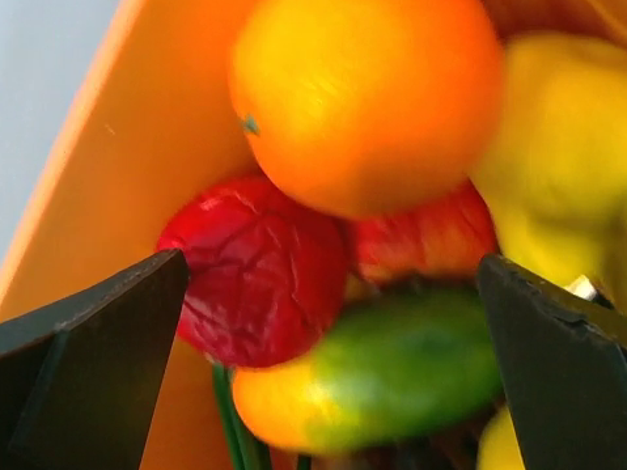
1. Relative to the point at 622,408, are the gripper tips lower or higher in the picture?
Higher
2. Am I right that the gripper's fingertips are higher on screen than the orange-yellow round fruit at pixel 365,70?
No
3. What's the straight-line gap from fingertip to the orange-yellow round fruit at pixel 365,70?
Roughly 5.9 cm
